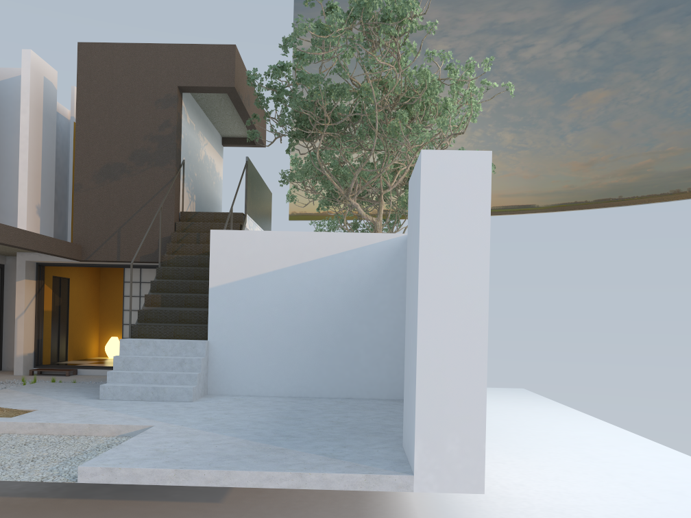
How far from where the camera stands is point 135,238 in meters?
10.5

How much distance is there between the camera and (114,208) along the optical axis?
34.5 feet

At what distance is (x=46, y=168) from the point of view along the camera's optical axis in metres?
11.6

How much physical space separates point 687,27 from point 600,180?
4.74 metres

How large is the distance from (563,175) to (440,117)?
11.3m

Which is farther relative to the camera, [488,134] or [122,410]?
[488,134]

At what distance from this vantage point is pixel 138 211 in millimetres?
10524

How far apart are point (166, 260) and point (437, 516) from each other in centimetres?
614

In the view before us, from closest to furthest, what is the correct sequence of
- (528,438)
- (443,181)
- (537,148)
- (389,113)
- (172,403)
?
(443,181)
(172,403)
(528,438)
(389,113)
(537,148)

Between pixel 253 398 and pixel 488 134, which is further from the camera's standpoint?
pixel 488 134

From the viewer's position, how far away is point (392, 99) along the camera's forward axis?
9.54 metres

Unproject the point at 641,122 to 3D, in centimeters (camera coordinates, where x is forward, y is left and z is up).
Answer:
(1877, -895, 408)

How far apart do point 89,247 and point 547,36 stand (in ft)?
54.9

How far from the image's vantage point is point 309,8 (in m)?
23.7

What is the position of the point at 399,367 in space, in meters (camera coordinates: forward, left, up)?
(8.08, -0.74, -1.47)

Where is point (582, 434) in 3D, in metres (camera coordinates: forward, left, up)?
(9.86, -3.95, -2.91)

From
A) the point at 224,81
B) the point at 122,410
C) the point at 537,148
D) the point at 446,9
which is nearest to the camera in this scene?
the point at 122,410

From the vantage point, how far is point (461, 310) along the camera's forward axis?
4.14m

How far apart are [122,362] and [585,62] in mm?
17882

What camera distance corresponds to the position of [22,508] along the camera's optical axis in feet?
17.7

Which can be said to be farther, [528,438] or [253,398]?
[528,438]

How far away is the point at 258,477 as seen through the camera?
13.3 feet

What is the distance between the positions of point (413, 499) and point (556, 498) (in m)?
1.53
